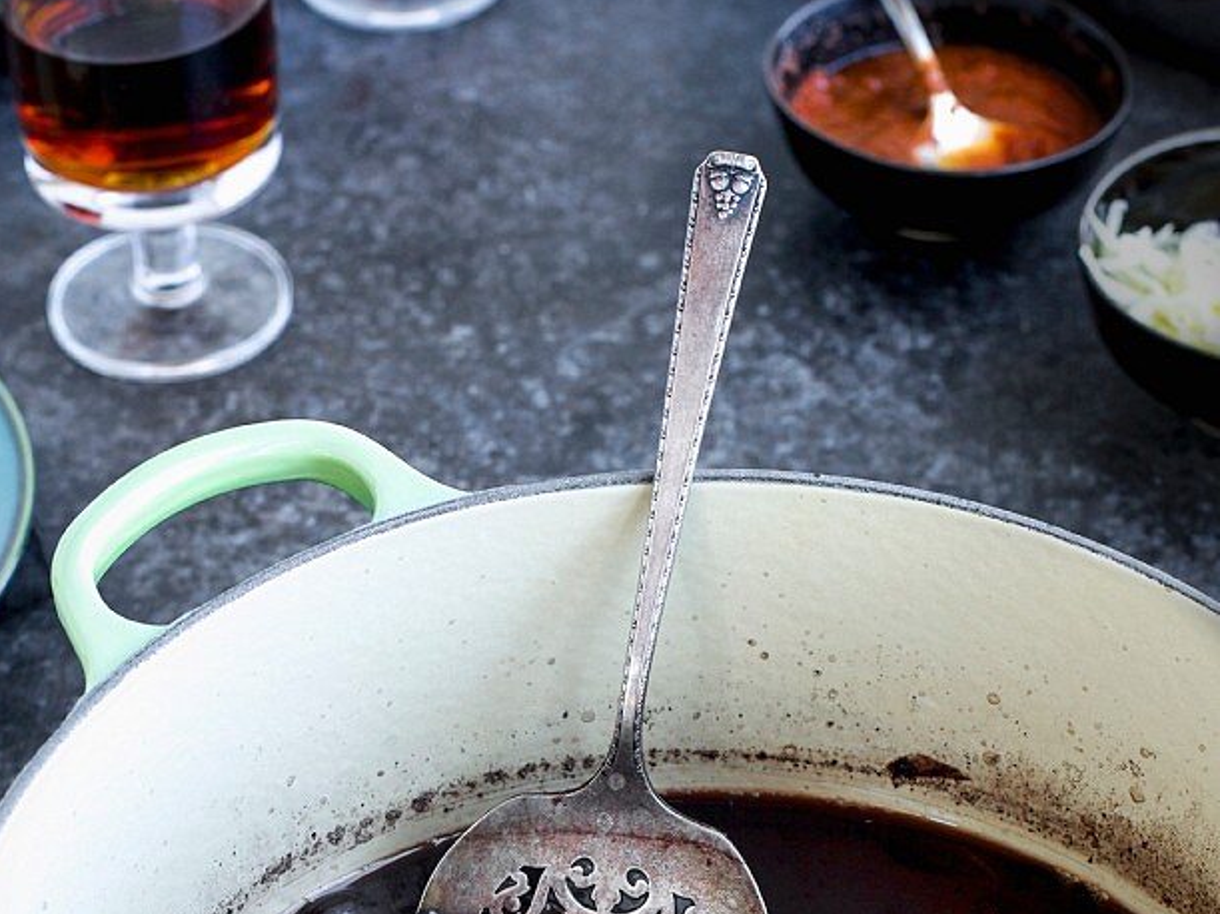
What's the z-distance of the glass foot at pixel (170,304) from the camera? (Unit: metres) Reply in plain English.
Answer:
From the lens, the glass foot at pixel (170,304) is about 0.916 metres away.
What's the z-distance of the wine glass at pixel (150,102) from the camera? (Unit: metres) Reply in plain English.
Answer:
From the lens, the wine glass at pixel (150,102) is about 0.852 metres away.
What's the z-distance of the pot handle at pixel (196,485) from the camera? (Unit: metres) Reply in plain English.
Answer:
From the lens, the pot handle at pixel (196,485) is about 0.687 metres away.
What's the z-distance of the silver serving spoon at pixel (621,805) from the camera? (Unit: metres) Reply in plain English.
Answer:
From the lens, the silver serving spoon at pixel (621,805) is about 0.723 metres away.
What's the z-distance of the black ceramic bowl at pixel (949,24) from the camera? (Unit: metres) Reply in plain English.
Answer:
From the lens, the black ceramic bowl at pixel (949,24) is about 0.944 metres away.
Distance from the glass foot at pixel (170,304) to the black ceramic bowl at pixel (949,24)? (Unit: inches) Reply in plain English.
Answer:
Between the black ceramic bowl at pixel (949,24) and the glass foot at pixel (170,304), the distance is 9.2 inches.
